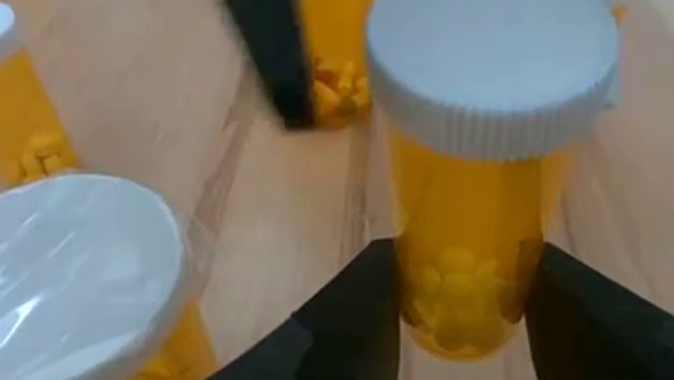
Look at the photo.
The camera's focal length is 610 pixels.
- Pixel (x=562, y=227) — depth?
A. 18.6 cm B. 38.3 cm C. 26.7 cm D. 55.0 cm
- A.
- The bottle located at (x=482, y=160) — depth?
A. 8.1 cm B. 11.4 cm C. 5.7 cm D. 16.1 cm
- C.
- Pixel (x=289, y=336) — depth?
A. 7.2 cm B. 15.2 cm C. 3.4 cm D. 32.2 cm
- A.
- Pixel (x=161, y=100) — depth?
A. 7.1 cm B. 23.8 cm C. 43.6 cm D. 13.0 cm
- B.
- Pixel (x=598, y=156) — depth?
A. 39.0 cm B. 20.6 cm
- B.
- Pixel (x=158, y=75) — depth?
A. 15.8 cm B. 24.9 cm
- B.
